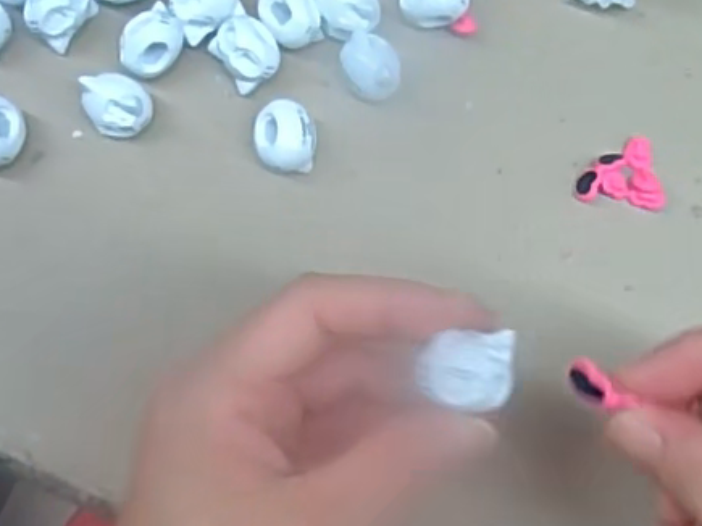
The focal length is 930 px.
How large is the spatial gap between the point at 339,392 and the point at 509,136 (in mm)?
136

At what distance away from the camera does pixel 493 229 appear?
1.134 ft

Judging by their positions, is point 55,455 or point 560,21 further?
point 560,21

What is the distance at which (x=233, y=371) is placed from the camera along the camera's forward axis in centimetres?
22.6

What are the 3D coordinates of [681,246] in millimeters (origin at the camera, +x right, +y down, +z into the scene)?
(122, -7, 347)

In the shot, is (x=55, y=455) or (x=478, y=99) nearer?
(x=55, y=455)

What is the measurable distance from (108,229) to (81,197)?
0.052 feet

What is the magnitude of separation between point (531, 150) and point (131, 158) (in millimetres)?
150

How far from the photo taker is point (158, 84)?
1.133 feet

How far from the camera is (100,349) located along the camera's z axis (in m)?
0.336

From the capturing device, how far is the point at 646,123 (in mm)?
354

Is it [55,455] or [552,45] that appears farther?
[552,45]

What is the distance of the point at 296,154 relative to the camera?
0.333 meters

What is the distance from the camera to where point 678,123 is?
0.355 m

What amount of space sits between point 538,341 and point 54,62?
0.211 meters

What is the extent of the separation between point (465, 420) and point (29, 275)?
177mm

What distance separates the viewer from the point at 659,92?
0.357 metres

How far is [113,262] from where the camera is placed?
0.341 meters

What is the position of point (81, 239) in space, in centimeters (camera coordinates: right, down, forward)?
(-9.9, -0.9, 34.2)

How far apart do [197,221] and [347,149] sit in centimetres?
6.2

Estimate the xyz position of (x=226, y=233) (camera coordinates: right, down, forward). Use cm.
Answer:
(-4.6, -1.1, 34.5)
